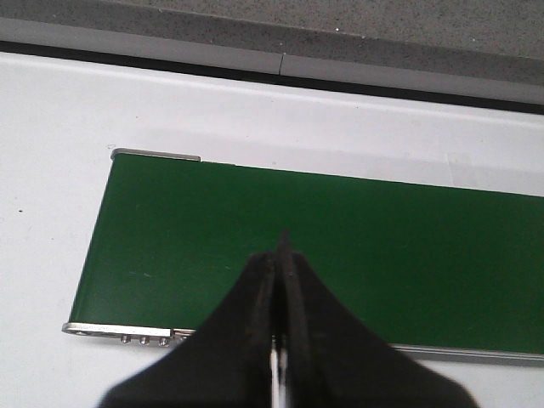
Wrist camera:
**Question:** Camera-wise, the spot at (521,257) or the spot at (205,375), which is closer? Use a full sentence.
**Answer:** Between the spot at (521,257) and the spot at (205,375), the one closer to the camera is the spot at (205,375).

**Question:** What's the distance from my viewpoint to the spot at (195,390)? Use a full sentence.
**Answer:** From where the picture was taken, the spot at (195,390) is about 0.057 m away.

**Question:** From where this photo was taken, how far away is the spot at (365,112)? Tell me briefly.
**Answer:** The depth of the spot at (365,112) is 0.529 m.

**Question:** Tell me the distance from the camera to the spot at (283,286). Use a full sentence.
**Answer:** From where the picture was taken, the spot at (283,286) is about 0.103 m away.

